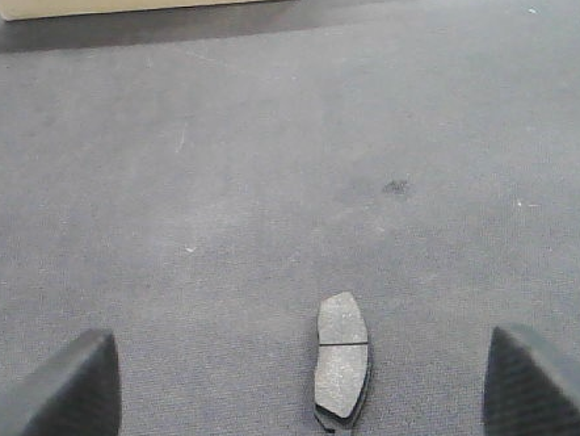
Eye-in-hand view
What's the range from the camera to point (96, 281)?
Roughly 0.480 meters
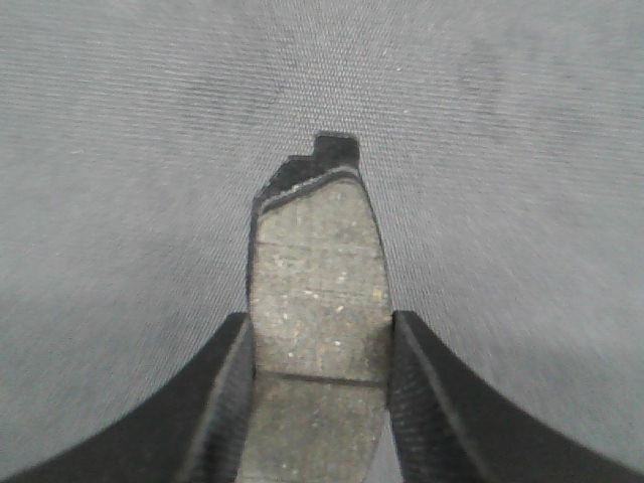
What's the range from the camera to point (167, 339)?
Roughly 0.229 meters
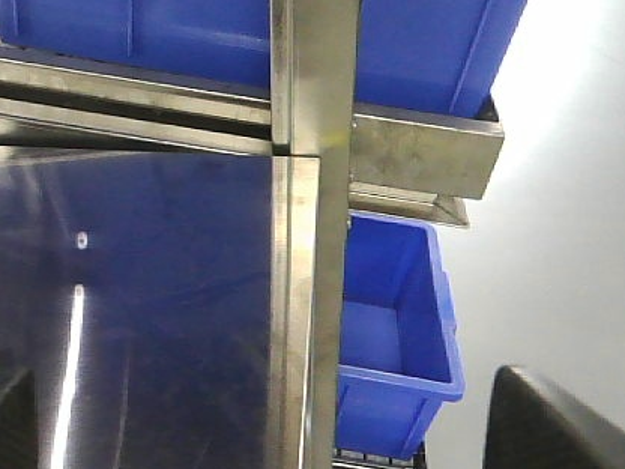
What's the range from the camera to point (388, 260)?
Roughly 1.250 meters
